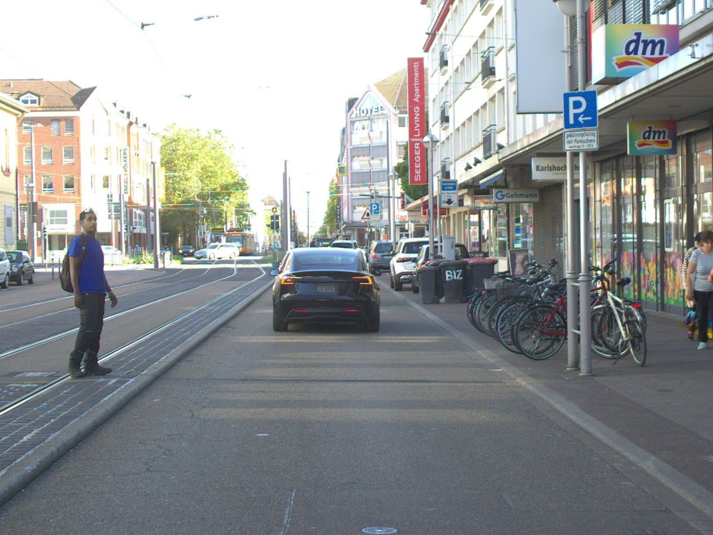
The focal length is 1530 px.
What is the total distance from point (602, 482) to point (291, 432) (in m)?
3.19

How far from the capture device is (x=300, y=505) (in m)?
9.25

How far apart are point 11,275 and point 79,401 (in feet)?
150

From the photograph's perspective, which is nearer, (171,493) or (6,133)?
(171,493)

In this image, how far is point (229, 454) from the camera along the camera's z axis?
1126 centimetres

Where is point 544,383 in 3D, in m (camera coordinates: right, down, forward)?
(2.08, 1.28, 17.00)

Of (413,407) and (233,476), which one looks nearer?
(233,476)

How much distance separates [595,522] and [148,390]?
753 centimetres

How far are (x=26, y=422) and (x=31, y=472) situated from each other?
3.06 m

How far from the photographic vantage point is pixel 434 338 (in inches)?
999

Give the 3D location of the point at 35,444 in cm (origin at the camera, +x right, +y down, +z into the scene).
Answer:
(-238, 130, 1134)

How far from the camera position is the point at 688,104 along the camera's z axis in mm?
23020

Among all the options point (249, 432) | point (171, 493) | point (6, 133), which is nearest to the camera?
point (171, 493)

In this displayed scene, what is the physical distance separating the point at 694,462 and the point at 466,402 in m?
4.36

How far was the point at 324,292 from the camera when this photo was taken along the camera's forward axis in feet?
82.3

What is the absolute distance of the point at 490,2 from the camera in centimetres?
6463

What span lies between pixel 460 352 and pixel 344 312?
11.8 feet

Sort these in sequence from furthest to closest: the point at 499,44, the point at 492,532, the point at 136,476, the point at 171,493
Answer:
the point at 499,44 > the point at 136,476 > the point at 171,493 > the point at 492,532

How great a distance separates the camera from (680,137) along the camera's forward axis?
2522 cm

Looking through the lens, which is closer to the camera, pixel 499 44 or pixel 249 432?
pixel 249 432

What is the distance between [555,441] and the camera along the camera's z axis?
1225 centimetres

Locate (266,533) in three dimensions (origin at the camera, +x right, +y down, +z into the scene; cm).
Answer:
(-49, 143, 830)

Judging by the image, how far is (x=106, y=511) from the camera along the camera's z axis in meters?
8.89
